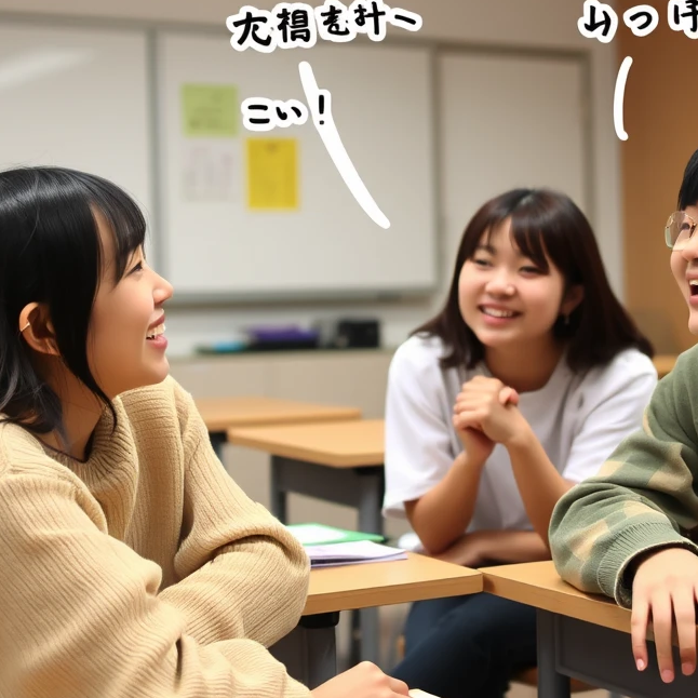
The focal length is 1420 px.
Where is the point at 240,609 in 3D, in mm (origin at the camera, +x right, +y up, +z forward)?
(-113, -272, 1496)

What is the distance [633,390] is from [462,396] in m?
0.38

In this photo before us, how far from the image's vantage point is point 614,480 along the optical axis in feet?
5.97

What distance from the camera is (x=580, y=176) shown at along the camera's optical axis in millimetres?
6573

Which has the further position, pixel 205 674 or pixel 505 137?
pixel 505 137

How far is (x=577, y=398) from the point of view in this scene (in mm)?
2612

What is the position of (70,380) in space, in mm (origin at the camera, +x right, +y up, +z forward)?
(-278, -32, 1440)

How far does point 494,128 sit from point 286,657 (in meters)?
4.76

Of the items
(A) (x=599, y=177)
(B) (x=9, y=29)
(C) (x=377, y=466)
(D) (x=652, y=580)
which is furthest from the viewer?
(A) (x=599, y=177)

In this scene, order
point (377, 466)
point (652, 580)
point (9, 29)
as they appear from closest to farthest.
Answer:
point (652, 580) < point (377, 466) < point (9, 29)

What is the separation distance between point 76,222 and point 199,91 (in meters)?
4.44

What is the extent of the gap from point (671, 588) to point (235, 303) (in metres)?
4.42

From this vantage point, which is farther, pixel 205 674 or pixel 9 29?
pixel 9 29

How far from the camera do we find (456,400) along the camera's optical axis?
8.15 ft

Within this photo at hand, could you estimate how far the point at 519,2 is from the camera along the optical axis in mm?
6387

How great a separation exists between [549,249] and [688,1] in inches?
161

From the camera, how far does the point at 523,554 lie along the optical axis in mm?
2448

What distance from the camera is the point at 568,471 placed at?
2.52 meters

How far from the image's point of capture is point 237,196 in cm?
580

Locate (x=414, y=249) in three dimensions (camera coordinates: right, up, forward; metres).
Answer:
(0.28, 0.43, 6.15)

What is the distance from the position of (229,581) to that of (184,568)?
122 mm

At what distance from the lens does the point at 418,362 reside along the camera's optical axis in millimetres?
2633
